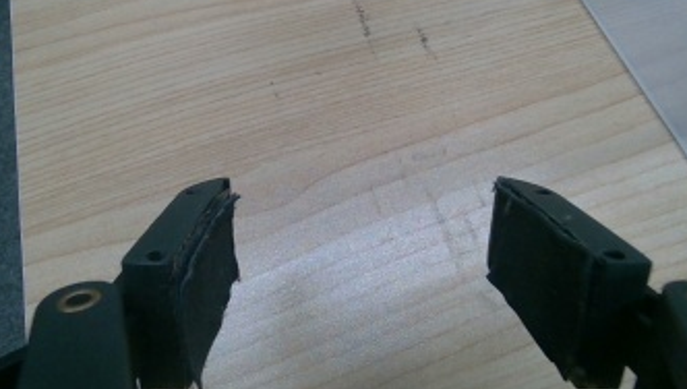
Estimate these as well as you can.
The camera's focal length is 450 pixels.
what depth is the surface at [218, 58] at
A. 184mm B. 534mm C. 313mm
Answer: A
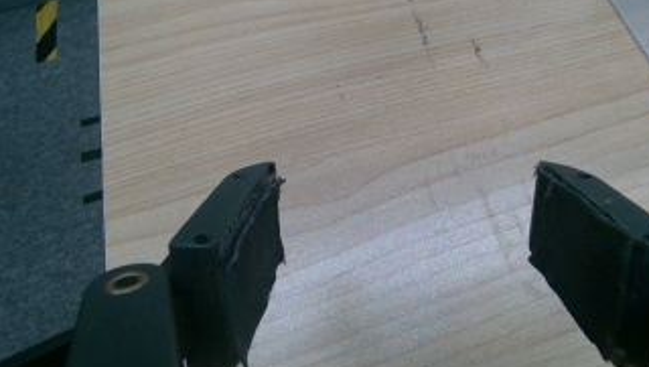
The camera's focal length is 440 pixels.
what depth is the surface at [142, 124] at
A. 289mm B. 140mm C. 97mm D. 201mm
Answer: D
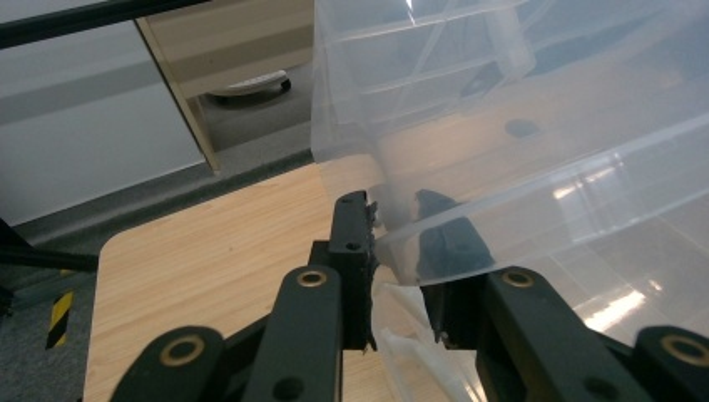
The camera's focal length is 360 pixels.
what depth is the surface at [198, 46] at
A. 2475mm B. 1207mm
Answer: B
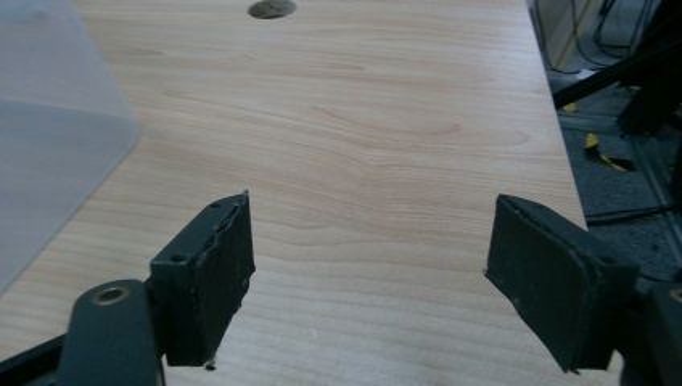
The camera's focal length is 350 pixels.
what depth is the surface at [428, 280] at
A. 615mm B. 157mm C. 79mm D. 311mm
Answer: B
